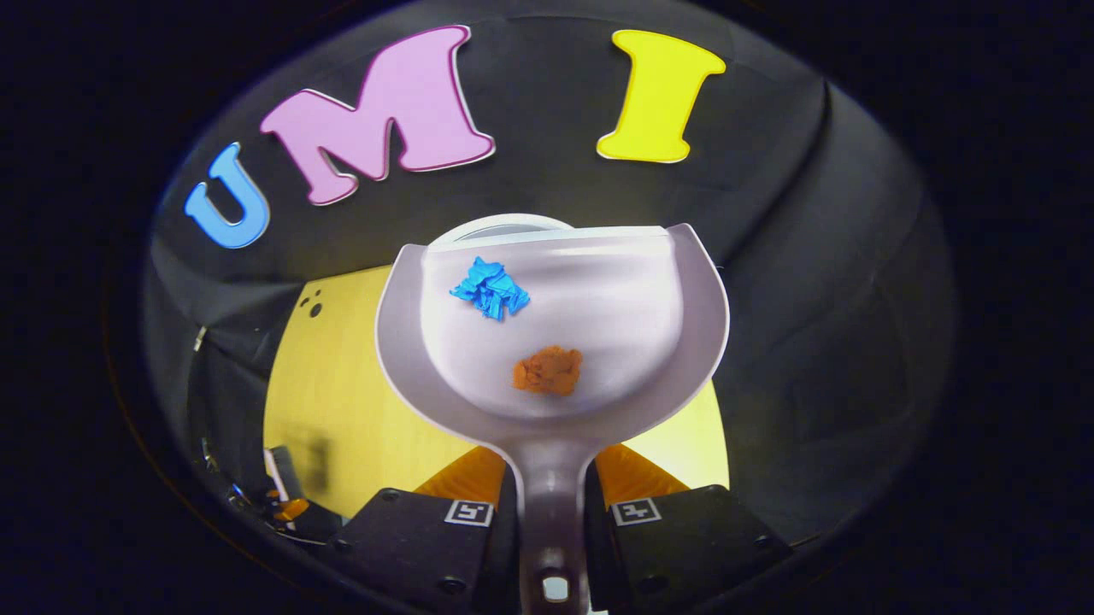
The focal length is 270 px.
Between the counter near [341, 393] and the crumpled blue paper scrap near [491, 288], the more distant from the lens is the counter.
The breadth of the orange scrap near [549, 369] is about 1.4 inches.
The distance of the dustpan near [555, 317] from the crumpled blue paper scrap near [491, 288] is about 1.7 inches.
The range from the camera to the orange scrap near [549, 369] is 5.9 inches.
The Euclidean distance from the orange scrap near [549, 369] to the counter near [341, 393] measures 22.0 inches.
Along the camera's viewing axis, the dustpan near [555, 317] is 6.4 inches out.
